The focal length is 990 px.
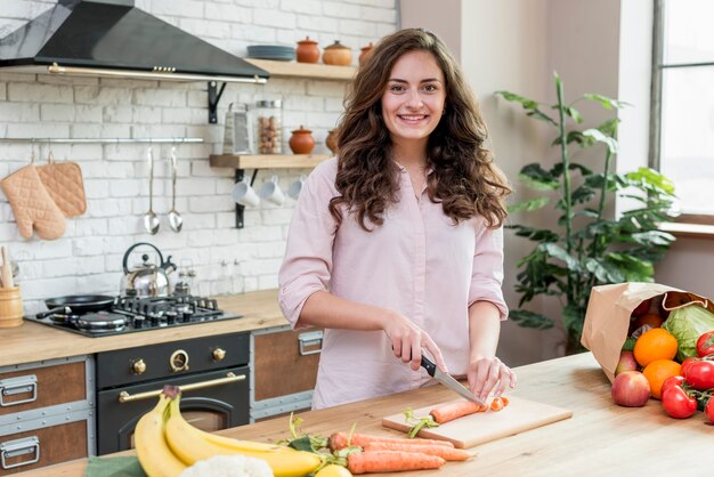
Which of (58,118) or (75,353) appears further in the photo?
(58,118)

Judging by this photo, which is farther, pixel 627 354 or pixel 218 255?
pixel 218 255

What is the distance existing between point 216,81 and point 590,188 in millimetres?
1927

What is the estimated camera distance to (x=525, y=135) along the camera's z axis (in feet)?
16.7

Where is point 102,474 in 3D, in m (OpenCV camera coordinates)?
(-0.46, 0.43, 1.79)

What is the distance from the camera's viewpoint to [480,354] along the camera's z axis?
2414 millimetres

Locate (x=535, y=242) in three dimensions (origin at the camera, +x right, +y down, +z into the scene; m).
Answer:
(0.93, 0.02, 5.14)

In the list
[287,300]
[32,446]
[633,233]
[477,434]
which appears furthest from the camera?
[633,233]

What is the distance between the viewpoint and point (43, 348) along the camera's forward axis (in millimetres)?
3197

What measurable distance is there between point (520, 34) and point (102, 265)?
245 cm

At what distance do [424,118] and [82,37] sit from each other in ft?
5.21

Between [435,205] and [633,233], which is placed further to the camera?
[633,233]

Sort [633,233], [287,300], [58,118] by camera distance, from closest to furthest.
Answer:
[287,300] → [58,118] → [633,233]

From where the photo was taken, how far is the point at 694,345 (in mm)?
2357

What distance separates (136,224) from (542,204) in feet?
6.13

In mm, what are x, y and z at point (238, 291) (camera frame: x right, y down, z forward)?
(-527, 237, 4406)

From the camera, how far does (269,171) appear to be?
4.57 m

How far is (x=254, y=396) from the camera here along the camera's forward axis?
149 inches

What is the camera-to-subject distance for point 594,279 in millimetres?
4703

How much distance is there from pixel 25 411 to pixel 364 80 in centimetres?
161

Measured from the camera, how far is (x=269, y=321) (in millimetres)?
3789

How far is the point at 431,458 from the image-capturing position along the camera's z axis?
1.83 meters

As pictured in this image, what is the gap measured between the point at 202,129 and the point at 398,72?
2003 mm
